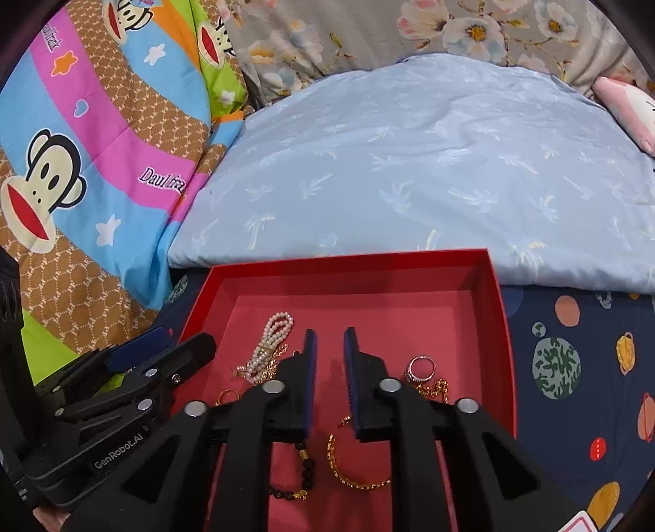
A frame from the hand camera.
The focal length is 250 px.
depth diff point (389, 189) - point (417, 416)	18 cm.
distance point (500, 106) to point (348, 309)	52 cm.
point (226, 302) camera range	24 cm.
3D dist point (389, 189) to point (226, 302)	20 cm.
nearer to lens (point (277, 427) / point (348, 309))	Point (277, 427).
point (500, 106) camera depth	34 cm.
depth to point (418, 483)	4 cm.
point-to-point distance point (417, 416)–point (277, 427)	4 cm.
